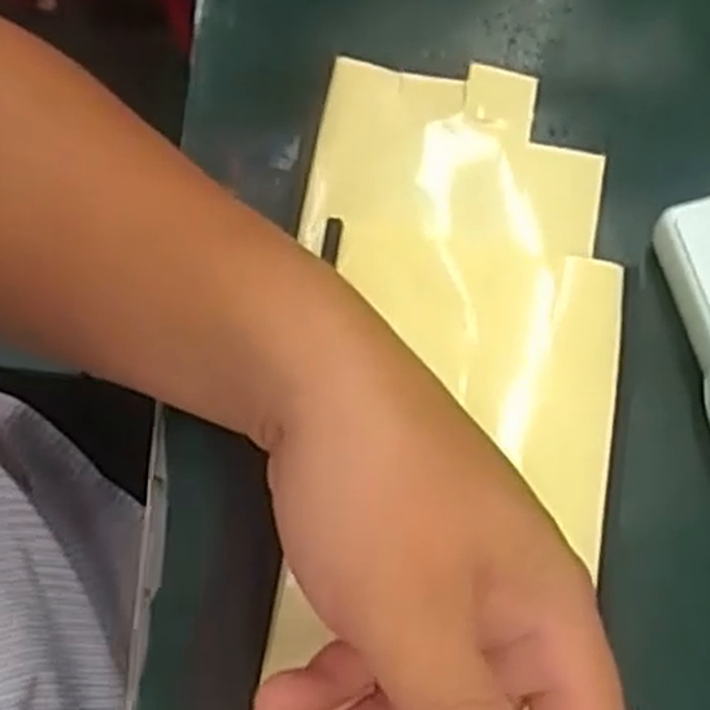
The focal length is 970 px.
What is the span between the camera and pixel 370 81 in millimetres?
365

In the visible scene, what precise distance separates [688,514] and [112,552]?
27.1cm

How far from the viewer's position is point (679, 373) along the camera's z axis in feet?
1.08

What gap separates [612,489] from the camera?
319mm

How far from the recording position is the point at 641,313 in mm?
331

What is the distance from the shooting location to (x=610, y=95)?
355 millimetres

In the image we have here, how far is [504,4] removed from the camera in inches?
14.54

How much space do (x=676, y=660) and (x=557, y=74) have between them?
0.21m

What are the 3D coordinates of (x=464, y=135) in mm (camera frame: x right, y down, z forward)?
(39, -78, 346)

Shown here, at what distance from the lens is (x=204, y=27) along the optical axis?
383mm

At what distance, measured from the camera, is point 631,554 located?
316 mm

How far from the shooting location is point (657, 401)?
32.7cm

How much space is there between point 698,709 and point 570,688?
0.10 m

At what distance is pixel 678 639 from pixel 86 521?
0.28 metres

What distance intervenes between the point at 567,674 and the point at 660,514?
0.11 meters

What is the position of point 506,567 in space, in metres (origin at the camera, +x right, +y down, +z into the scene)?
(0.035, 0.049, 0.222)

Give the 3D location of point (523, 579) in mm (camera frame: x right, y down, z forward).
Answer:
(39, 52, 223)

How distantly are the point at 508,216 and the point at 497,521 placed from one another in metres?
0.14
